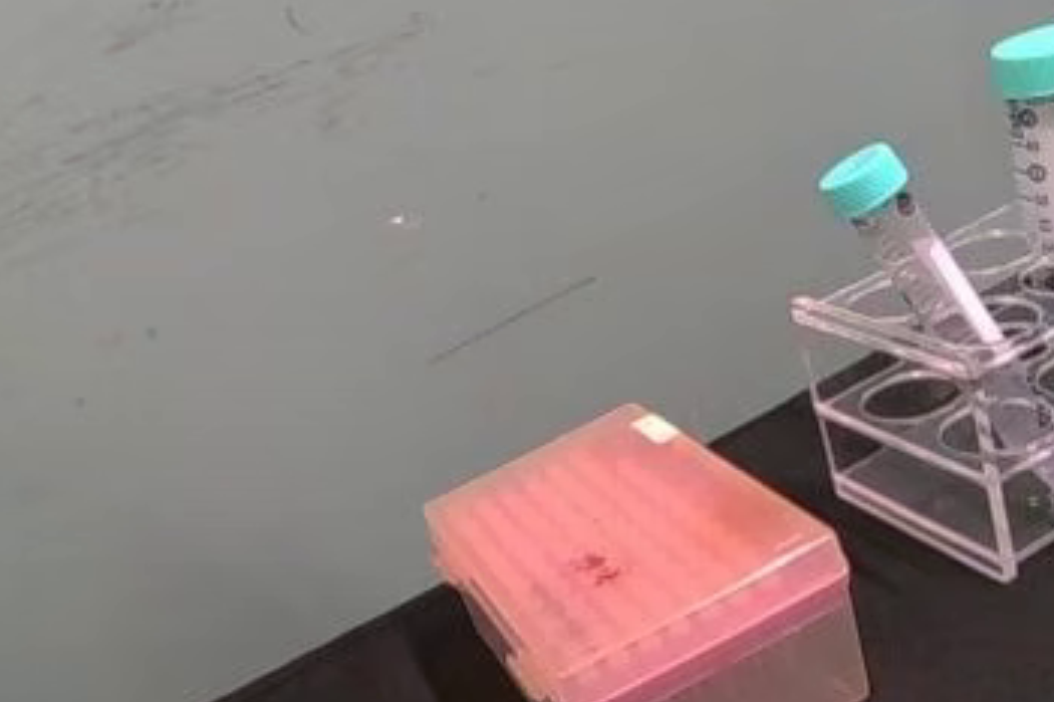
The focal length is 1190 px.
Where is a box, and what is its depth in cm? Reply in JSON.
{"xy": [648, 649], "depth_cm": 30.0}
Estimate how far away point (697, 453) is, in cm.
36.4
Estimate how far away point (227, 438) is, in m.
0.715
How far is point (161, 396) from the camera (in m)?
0.695
